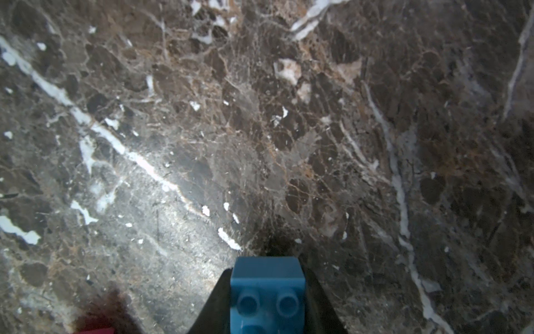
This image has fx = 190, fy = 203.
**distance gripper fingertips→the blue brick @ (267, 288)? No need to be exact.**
That's about 0.02 m.

